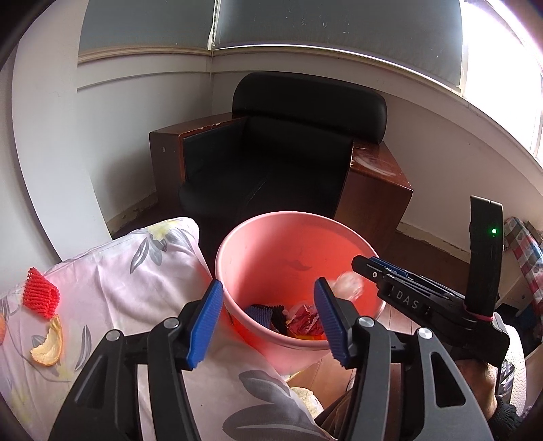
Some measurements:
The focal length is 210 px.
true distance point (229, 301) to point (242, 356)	60 millimeters
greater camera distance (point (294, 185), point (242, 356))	point (294, 185)
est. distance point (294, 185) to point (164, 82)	989 millimeters
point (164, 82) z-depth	869 millimeters
